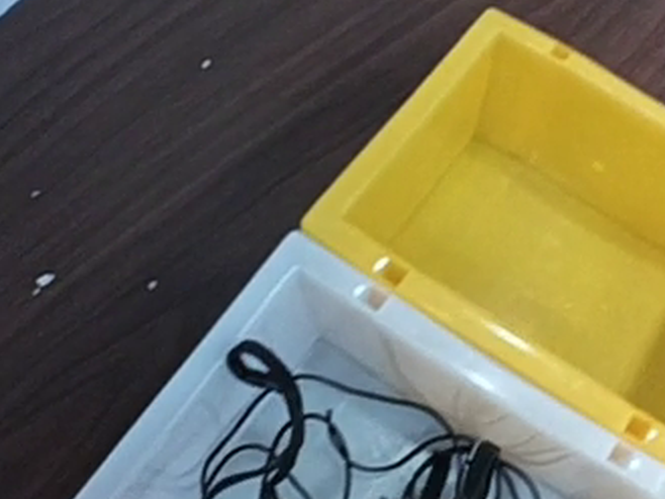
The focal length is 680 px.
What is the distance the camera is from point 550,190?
0.990ft

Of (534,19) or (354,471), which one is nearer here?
(354,471)

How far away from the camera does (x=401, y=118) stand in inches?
9.21

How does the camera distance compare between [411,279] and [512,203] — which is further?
[512,203]

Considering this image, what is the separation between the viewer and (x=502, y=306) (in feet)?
0.927

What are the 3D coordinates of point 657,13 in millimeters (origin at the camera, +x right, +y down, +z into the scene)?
(188, -136, 347)

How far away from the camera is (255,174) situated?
0.319 m

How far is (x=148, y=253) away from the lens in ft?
1.004

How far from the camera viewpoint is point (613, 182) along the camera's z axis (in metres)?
0.273

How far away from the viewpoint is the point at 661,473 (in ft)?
0.588

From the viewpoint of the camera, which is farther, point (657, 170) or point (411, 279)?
point (657, 170)

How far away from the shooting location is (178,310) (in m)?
0.294

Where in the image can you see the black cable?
(283, 453)

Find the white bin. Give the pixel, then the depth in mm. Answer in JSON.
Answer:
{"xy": [203, 388], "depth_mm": 203}

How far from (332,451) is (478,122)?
0.159m

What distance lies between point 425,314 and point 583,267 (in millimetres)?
116

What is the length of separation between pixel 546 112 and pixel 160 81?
0.198 m

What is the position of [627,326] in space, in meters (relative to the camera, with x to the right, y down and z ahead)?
(0.127, 0.035, 0.275)

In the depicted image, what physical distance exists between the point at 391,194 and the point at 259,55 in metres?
0.140
